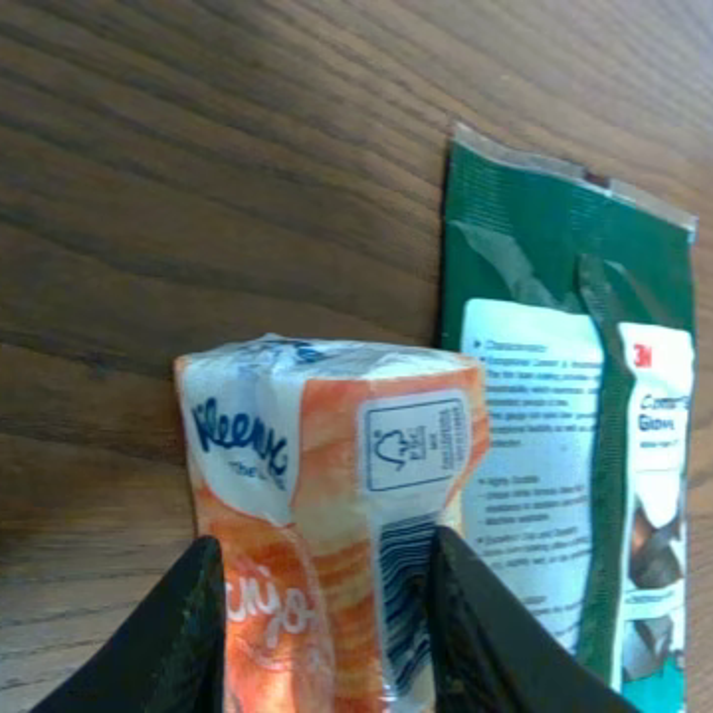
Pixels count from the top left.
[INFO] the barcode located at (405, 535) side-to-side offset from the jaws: Right 0.5 inches
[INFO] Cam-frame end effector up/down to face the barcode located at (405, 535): Up
